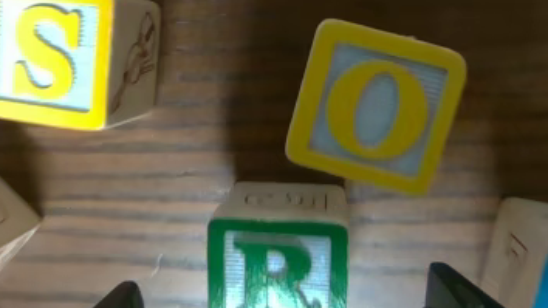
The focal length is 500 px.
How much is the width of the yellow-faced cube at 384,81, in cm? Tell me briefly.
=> The yellow-faced cube at 384,81 measures 3.0 cm across.
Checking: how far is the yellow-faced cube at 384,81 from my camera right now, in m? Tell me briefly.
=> Seen from the camera, the yellow-faced cube at 384,81 lies at a depth of 0.098 m.
